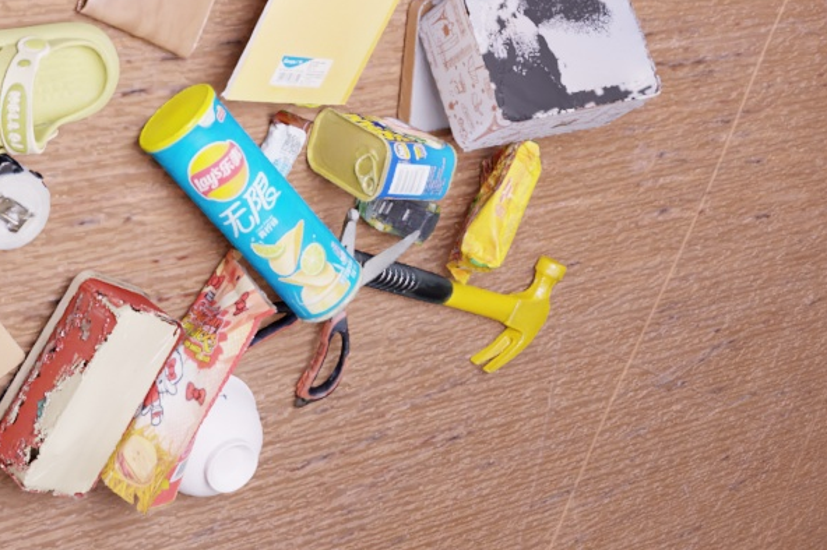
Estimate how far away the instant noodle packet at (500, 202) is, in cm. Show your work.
Opposite edges: (518, 142), (467, 281)
Real span across the line of sight ≈ 13.5 cm
Span in the image = √((518 − 467)² + (281 − 142)²) = 148 px
Focal length ≈ 1280 px
Distance from the camera = focal length × real span / span in the image = 1280 × 13.5 / 148 = 116.8 cm
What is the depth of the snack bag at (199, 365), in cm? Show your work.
Opposite edges: (249, 275), (127, 501)
Real span across the line of sight ≈ 21.2 cm
Span in the image = √((249 − 127)² + (501 − 275)²) = 257 px
Distance from the camera = focal length × real span / span in the image = 1280 × 21.2 / 257 = 105.6 cm
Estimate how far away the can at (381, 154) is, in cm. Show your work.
Opposite edges: (306, 147), (454, 171)
Real span across the line of sight ≈ 12.7 cm
Span in the image = √((454 − 306)² + (171 − 147)²) = 150 px
Distance from the camera = focal length × real span / span in the image = 1280 × 12.7 / 150 = 108.4 cm
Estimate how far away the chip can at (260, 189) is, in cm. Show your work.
Opposite edges: (162, 104), (346, 303)
Real span across the line of sight ≈ 21.7 cm
Span in the image = √((346 − 162)² + (303 − 104)²) = 271 px
Distance from the camera = focal length × real span / span in the image = 1280 × 21.7 / 271 = 102.5 cm
